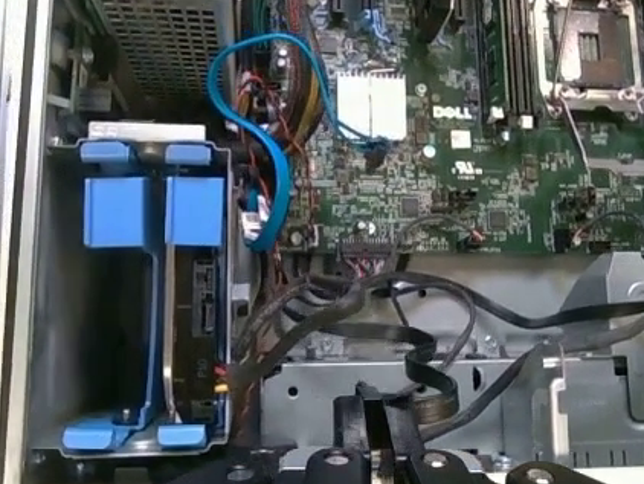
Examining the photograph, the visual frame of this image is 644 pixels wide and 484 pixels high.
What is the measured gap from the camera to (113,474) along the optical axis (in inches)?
8.22

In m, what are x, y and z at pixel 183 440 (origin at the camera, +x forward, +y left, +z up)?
(0.209, 0.048, -0.069)

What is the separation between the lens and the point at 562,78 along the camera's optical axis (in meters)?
0.40

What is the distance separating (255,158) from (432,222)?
0.425 ft

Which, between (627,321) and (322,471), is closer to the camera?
(322,471)

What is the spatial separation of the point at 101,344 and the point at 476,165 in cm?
25.0

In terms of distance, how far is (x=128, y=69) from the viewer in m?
0.29

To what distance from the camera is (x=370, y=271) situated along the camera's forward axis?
366mm

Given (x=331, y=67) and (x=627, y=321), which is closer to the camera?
(x=627, y=321)

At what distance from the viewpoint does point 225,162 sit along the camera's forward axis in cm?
23.7

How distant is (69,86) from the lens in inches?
9.59

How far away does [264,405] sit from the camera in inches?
10.85

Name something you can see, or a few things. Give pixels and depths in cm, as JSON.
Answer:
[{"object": "disk", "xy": [196, 214], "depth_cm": 22.8}]

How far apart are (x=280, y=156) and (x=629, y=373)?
203mm

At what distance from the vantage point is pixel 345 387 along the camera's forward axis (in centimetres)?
28.2

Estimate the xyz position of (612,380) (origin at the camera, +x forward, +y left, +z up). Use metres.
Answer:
(0.299, -0.145, -0.069)

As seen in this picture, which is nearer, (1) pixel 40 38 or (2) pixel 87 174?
(1) pixel 40 38

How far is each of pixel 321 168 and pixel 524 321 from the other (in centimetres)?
15.4
